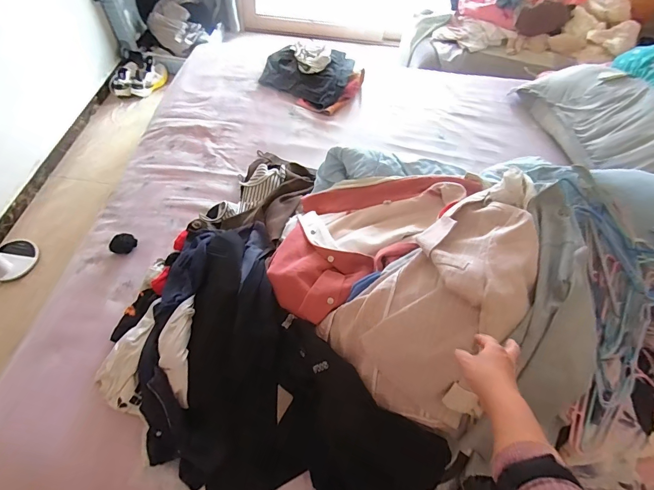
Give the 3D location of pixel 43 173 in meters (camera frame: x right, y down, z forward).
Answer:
(-1.369, -0.345, 1.685)

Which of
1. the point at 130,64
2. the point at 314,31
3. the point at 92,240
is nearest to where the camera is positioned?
the point at 92,240

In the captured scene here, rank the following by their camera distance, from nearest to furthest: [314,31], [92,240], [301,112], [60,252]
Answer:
1. [92,240]
2. [301,112]
3. [60,252]
4. [314,31]

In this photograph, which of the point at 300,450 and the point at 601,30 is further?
the point at 601,30

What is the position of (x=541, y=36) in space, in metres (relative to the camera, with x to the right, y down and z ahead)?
(0.996, -0.974, 1.807)

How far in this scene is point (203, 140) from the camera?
51.16 inches

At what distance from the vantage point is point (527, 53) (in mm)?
1779

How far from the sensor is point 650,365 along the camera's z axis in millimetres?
910

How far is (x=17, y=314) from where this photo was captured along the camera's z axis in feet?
4.813

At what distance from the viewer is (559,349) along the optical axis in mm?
709

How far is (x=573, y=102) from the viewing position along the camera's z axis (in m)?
1.405

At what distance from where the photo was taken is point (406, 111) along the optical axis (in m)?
1.473

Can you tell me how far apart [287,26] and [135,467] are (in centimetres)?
257.0

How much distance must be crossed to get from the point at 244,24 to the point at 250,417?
2437 mm

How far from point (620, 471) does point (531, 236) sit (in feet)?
1.797

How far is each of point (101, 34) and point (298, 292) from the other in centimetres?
196.2

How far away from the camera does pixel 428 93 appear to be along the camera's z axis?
1579 mm

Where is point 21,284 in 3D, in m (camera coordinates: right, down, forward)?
(-1.296, 0.170, 1.479)

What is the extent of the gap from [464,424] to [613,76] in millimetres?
1386

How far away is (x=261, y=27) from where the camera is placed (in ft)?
7.911

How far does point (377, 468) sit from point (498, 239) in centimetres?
53.4

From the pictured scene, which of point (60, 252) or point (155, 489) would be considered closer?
point (155, 489)

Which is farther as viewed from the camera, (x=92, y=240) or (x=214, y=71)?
(x=214, y=71)
